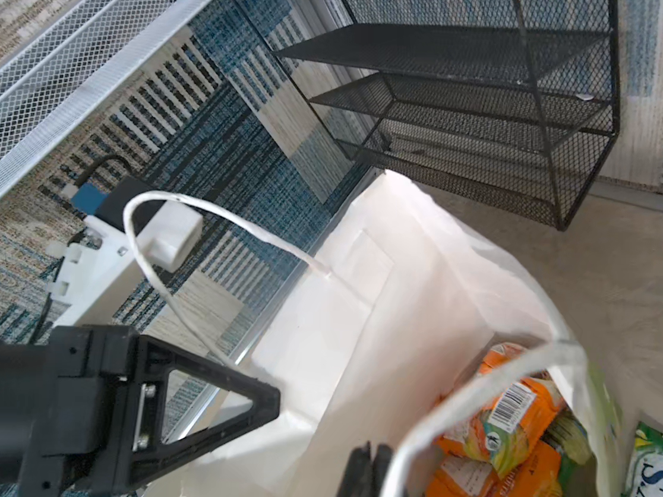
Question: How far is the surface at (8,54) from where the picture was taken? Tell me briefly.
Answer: Somewhere near 0.427 meters.

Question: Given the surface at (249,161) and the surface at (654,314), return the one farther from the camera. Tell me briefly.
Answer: The surface at (249,161).

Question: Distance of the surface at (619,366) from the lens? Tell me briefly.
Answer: Maybe 0.349 meters.

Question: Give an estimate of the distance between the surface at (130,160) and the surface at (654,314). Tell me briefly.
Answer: Just about 0.600 meters.

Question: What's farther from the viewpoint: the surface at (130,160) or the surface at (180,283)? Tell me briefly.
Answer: Farther: the surface at (180,283)

